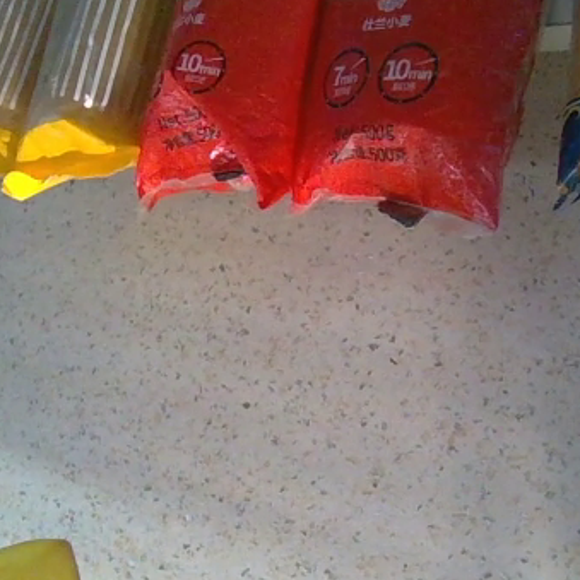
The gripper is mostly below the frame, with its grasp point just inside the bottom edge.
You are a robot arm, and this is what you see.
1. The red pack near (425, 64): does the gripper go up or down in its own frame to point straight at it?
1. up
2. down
1
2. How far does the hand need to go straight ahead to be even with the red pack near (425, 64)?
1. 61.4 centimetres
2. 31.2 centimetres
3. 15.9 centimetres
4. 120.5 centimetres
3
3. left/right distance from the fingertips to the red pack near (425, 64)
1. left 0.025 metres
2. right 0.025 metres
2
